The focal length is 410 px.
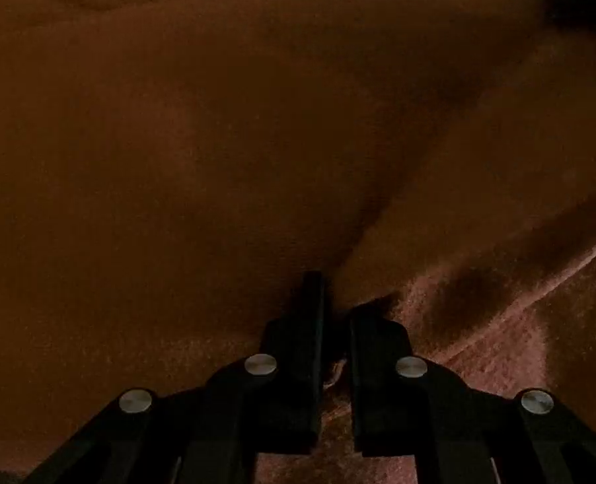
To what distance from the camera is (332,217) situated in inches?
5.16

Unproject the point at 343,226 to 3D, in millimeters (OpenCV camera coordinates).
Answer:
(15, -5, 131)

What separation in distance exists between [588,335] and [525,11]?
0.132 meters

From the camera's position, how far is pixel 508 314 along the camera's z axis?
0.122 m

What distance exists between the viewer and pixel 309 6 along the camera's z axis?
0.493 feet

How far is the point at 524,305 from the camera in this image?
12.4 cm

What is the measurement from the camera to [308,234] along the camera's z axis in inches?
5.09

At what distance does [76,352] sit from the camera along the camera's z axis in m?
0.114

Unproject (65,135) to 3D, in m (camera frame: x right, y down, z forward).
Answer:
(-0.087, -0.036, 0.129)

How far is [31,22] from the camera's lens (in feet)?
0.460

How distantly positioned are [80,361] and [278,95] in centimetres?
11.6

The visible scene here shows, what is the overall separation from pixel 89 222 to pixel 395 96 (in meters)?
0.120

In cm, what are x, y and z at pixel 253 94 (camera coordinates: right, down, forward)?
(-1.7, -5.3, 14.1)

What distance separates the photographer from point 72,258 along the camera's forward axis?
0.397 ft

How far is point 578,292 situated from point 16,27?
27.3 cm

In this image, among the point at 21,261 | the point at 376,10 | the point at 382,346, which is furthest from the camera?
the point at 376,10

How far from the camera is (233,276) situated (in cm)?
12.4

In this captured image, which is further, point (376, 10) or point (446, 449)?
point (376, 10)

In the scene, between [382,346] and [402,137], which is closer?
[382,346]

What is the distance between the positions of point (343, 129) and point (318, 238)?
1.64 inches

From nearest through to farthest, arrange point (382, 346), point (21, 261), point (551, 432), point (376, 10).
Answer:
point (551, 432)
point (382, 346)
point (21, 261)
point (376, 10)

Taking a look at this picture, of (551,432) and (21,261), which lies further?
(21,261)

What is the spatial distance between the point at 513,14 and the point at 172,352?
170mm
